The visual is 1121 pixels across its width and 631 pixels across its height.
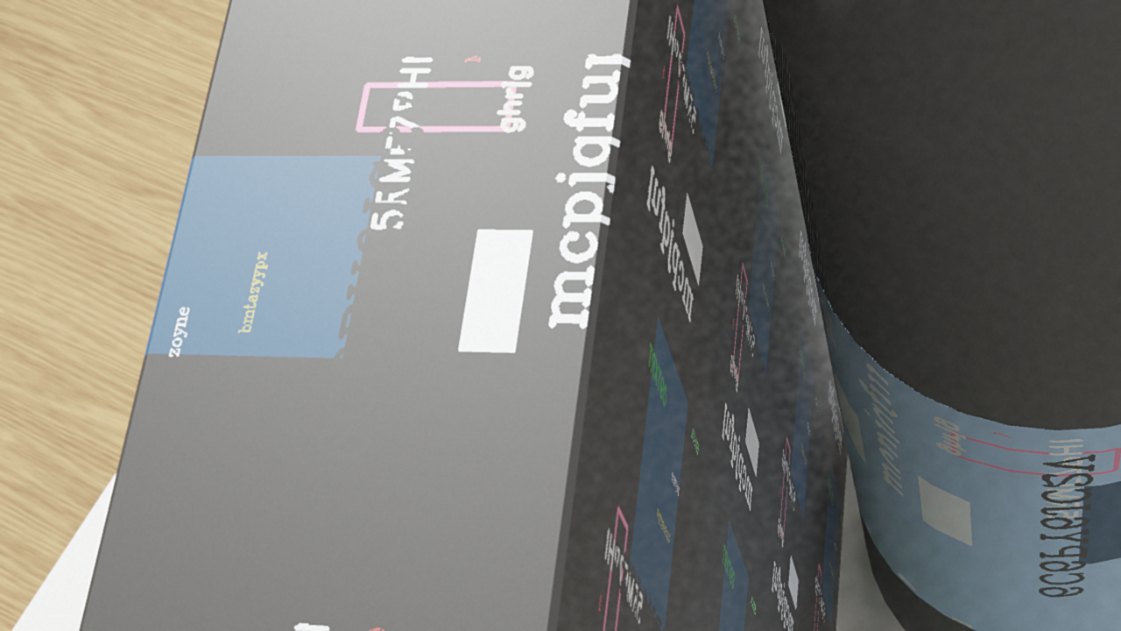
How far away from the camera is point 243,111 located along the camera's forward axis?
234mm

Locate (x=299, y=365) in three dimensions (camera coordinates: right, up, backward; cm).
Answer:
(-2.9, -0.6, -21.6)

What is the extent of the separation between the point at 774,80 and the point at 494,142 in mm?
135

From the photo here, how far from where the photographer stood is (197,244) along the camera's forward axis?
0.742 ft

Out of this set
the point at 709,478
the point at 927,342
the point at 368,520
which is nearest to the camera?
the point at 368,520

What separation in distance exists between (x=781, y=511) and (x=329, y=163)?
0.17m

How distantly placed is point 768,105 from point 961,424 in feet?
0.21

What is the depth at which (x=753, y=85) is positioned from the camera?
12.76 inches

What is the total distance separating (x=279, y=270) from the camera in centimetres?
22.2

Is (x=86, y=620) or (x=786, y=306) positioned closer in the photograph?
(x=86, y=620)

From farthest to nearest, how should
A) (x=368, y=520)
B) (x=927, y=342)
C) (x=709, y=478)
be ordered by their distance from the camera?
(x=927, y=342) > (x=709, y=478) > (x=368, y=520)

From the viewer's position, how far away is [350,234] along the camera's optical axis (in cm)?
22.3

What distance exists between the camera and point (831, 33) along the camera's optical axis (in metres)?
0.27

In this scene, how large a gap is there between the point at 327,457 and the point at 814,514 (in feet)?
0.76

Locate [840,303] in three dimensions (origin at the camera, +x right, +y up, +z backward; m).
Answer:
(0.048, 0.002, -0.336)

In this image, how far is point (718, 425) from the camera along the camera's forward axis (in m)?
0.29

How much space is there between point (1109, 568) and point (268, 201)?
8.67 inches

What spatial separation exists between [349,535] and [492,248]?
36 millimetres

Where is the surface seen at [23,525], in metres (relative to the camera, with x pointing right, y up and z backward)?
(-0.382, -0.149, -1.402)

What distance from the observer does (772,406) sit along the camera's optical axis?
35.5cm

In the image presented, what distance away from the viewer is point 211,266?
22.4cm

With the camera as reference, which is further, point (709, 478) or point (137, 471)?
point (709, 478)
